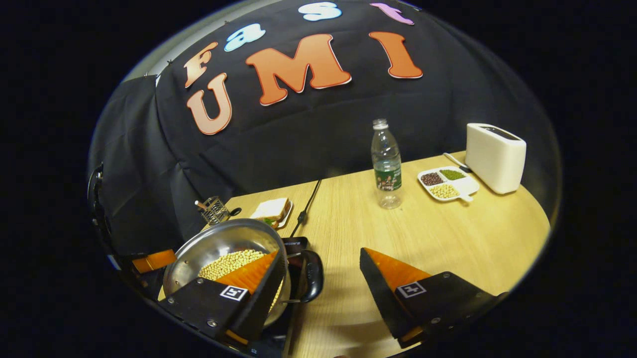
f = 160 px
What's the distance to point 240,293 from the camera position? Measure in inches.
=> approx. 2.4 in
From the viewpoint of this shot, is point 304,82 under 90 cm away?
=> yes
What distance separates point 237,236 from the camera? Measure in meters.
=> approx. 0.248 m
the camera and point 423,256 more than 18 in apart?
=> no
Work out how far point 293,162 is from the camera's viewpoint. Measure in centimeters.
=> approx. 65.7 cm
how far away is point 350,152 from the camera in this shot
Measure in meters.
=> approx. 0.635 m
